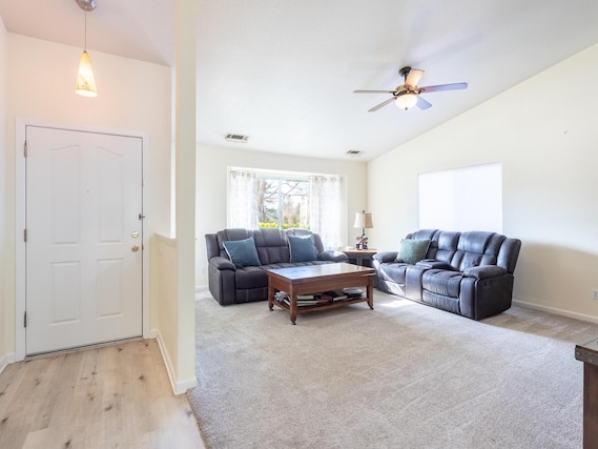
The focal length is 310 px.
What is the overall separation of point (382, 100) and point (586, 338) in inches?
137

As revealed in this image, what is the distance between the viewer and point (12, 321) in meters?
2.57

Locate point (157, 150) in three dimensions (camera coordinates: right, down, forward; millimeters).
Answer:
(-1405, -730, 3079)

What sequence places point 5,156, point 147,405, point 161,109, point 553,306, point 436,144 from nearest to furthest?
point 147,405
point 5,156
point 161,109
point 553,306
point 436,144

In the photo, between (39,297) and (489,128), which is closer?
(39,297)

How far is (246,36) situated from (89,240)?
2.32 metres

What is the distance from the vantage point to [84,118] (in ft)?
9.14

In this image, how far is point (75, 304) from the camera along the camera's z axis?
278cm

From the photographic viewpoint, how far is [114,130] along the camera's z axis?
2.88m

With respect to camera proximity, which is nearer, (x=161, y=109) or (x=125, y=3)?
(x=125, y=3)

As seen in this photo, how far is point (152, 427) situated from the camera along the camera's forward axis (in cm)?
177

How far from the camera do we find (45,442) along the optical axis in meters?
1.65

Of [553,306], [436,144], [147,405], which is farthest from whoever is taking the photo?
[436,144]

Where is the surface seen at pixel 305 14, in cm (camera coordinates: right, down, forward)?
(5, -177, 260)

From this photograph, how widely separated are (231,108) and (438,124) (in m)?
3.41

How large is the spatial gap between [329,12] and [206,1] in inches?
39.2

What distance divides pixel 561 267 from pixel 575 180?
1055 millimetres

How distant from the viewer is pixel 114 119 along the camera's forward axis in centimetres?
290

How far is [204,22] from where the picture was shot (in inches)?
103

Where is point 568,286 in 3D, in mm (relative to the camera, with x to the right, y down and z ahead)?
(3237, 745, 3656)

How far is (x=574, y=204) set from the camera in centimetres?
359

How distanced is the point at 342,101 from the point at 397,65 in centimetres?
85

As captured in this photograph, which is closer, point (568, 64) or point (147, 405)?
point (147, 405)
